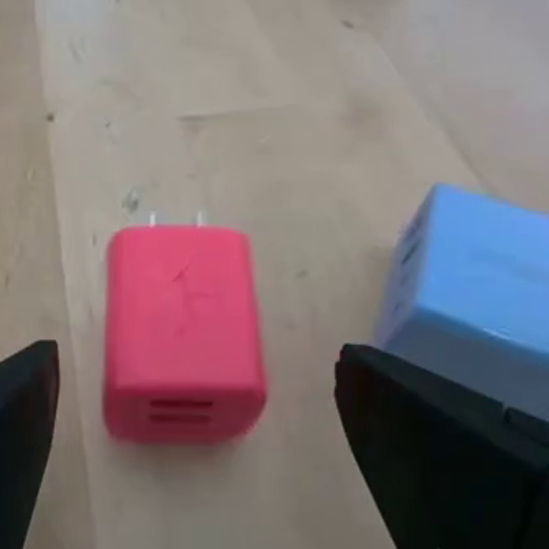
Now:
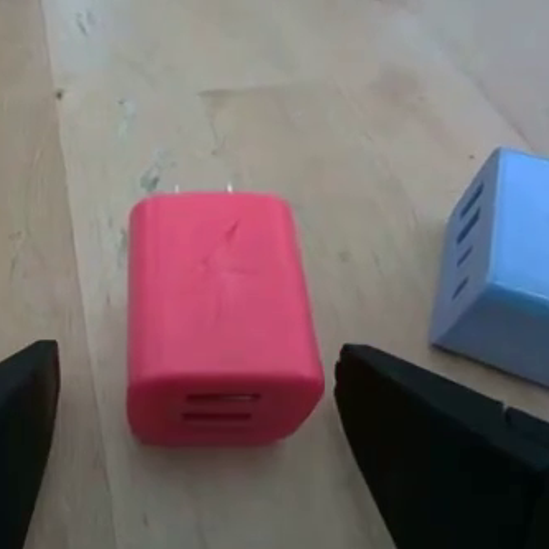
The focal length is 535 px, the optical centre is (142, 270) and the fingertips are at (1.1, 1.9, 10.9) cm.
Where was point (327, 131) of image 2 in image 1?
[294, 154]
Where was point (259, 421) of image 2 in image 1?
[215, 423]
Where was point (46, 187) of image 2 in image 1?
[38, 206]
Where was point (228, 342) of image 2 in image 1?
[188, 359]
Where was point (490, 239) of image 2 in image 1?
[420, 268]
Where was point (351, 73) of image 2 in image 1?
[319, 99]
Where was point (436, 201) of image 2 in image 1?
[387, 222]
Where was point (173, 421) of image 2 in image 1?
[143, 421]
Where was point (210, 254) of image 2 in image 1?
[177, 281]
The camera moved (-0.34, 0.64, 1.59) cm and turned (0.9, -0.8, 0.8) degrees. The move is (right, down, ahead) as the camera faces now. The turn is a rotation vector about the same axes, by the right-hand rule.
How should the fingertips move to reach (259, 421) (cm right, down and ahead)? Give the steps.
In image 1: (215, 423)
Lens distortion: small
With the camera's turn undone = (215, 423) rotated by (-0.9, 0.8, -0.8) degrees = (225, 431)
Disparity in x = 225 - 259 = -34 px
Pixels from centre = 225 - 142 = 83 px
Depth = (focal length * move right - pixels from centre * move ahead) / disparity = (535 * (-0.34) - 83 * 1.59) / (-34) = (-181.9 - 131.97) / (-34) = -313.87 / (-34) = 9.2 cm
Right of the camera = (x - centre x) * depth / focal length = (259 - 142) * 9.2 / 535 = 2.0 cm
Down from the camera = (y - centre y) * depth / focal length = (421 - 270) * 9.2 / 535 = 2.6 cm
Offset = (right, down, depth) - fingertips = (2.0, 2.6, 9.2) - (1.1, 1.9, 10.9) = (0.9, 0.7, -1.7) cm
Would the fingertips close on that exact spot? yes
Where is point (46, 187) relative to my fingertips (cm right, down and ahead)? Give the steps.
In image 1: (38, 206)
Lens distortion: small
With the camera's turn undone = (38, 206) rotated by (-0.9, 0.8, -0.8) degrees = (45, 216)
Disparity in y = 216 - 187 = 29 px
Pixels from centre = 216 - 270 = -54 px
Depth = (focal length * move down - pixels from centre * move ahead) / disparity = (535 * 0.64 - (-54) * 1.59) / 29 = (342.4 - (-85.86)) / 29 = 428.26 / 29 = 14.8 cm
Right of the camera = (x - centre x) * depth / focal length = (46 - 142) * 14.8 / 535 = -2.7 cm
Down from the camera = (y - centre y) * depth / focal length = (187 - 270) * 14.8 / 535 = -2.3 cm
Offset = (right, down, depth) - fingertips = (-2.7, -2.3, 14.8) - (1.1, 1.9, 10.9) = (-3.8, -4.2, 3.9) cm
Would the fingertips close on that exact spot? no
